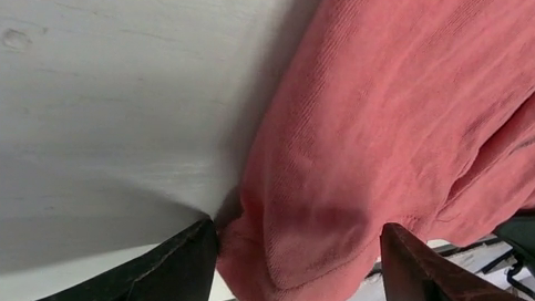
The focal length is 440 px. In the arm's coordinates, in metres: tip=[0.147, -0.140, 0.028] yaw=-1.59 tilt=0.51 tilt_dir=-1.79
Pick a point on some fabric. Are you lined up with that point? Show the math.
Fabric: pixel (476, 45)
Spot straight below the gripper: (296, 231)
Offset right in the image ~ 0.067 m
Offset up in the image ~ 0.047 m
Image right, in the arm's axes = (cos(yaw), sin(yaw)) = (cos(-1.59), sin(-1.59)) = (-0.019, -1.000)
Image up, in the arm's axes = (-sin(yaw), cos(yaw)) = (1.000, -0.019)
Move = offset right * image right + offset up * image up = 0.067 * (-0.019, -1.000) + 0.047 * (1.000, -0.019) = (0.046, -0.068) m
New position = tip + move = (0.147, -0.140) + (0.046, -0.068) = (0.193, -0.208) m
Length of the move = sqrt(0.046**2 + (-0.068)**2) = 0.082 m
Lined up (within 0.02 m)? 0.082 >= 0.02, so no
